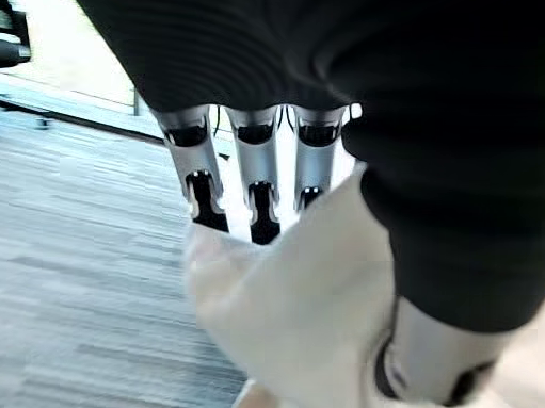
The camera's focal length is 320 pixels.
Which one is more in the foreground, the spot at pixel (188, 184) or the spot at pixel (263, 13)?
the spot at pixel (263, 13)
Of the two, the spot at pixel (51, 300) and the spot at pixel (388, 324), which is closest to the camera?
the spot at pixel (388, 324)
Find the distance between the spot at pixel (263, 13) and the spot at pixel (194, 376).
816 mm
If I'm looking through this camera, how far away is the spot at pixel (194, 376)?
729 mm
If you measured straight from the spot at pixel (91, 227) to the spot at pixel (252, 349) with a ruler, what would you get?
1230 mm
